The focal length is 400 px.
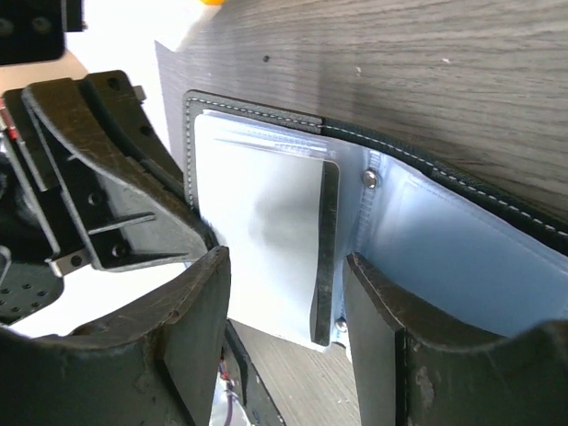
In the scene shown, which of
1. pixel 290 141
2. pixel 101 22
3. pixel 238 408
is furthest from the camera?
pixel 101 22

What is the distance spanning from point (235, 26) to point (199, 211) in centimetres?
15.4

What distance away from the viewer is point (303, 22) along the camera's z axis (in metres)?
0.185

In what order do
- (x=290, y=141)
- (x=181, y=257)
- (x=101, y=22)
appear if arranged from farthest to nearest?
(x=101, y=22), (x=181, y=257), (x=290, y=141)

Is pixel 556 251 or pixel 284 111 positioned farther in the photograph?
pixel 284 111

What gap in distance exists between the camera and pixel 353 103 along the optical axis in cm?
16.1

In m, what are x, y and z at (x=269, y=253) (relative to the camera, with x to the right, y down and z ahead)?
(-0.006, 0.016, 0.161)

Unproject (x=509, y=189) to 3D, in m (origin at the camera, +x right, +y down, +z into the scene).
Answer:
(0.060, -0.006, 0.104)

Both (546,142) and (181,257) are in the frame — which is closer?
(546,142)

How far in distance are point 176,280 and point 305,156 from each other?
0.194 feet

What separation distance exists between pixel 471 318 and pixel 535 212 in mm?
37

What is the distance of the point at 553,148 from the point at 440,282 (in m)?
0.050

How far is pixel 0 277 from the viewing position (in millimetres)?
280

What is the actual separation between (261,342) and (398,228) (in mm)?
267

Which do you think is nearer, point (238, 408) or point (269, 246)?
point (269, 246)

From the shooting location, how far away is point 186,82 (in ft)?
1.436

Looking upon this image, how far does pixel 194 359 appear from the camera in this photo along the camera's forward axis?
0.305 feet

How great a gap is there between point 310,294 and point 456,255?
0.206ft

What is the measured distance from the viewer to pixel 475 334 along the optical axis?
0.231 feet

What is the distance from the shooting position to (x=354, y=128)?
5.09 inches

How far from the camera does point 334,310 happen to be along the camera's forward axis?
159 mm

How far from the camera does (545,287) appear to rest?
0.313ft

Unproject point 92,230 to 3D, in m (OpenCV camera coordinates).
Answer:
(-0.097, 0.009, 0.203)
